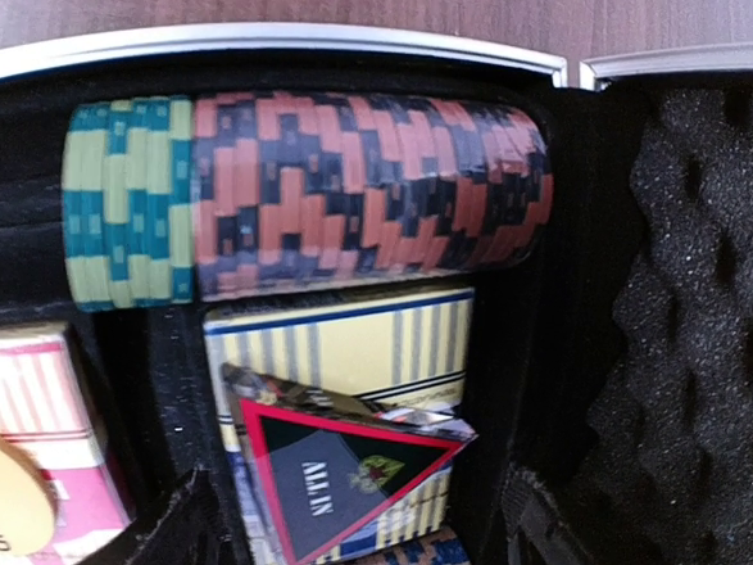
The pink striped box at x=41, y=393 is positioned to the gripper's left.
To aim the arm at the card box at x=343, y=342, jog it 4 millimetres left and 31 millimetres up.
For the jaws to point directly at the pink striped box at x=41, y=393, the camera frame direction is up.
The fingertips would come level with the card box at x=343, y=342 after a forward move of 19 millimetres.
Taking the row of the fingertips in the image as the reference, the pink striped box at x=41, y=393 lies above it.
